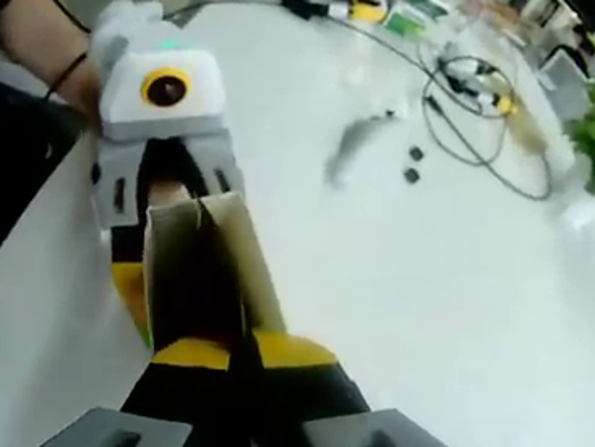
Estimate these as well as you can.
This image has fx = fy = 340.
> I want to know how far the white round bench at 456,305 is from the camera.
36.7 cm or so.
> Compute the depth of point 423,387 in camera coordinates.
It's roughly 30.2 cm from the lens.
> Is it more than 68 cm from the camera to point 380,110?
no
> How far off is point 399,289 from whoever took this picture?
34.1 cm or so.
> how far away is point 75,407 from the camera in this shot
17.6 cm, roughly.
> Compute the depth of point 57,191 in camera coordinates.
It's about 23.2 cm away.
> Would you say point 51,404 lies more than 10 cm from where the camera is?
yes
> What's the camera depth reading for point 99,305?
Maybe 21.6 cm.
